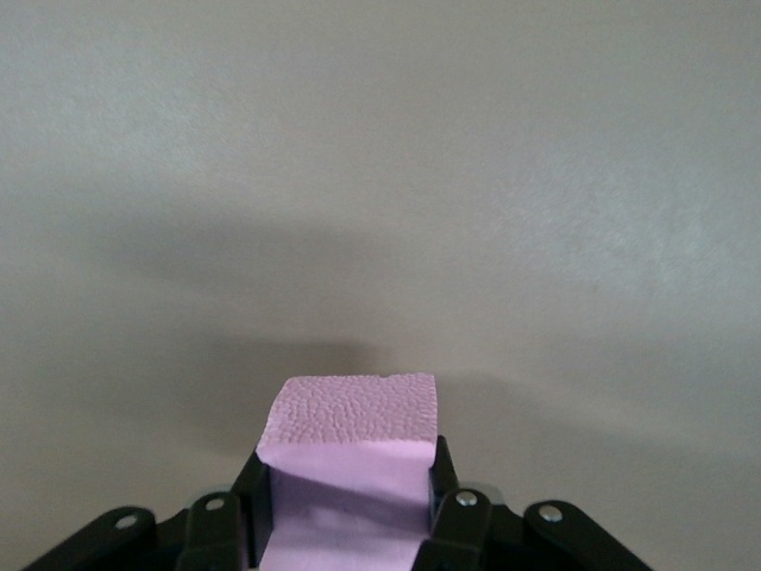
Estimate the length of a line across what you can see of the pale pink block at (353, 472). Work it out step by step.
Physical span: about 4.5 cm
Edges: (272, 472), (427, 472)
Span in the image = 427 - 272 = 155 px
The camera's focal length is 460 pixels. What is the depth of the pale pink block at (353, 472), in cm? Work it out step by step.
Distance = focal length * physical span / span in the image = 460 * 4.5 / 155 = 13.4 cm
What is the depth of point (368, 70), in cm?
23.0
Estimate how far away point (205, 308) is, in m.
0.251
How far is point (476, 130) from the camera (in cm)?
23.0
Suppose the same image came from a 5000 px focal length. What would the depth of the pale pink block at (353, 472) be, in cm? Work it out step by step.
Distance = focal length * physical span / span in the image = 5000 * 4.5 / 155 = 145.2 cm
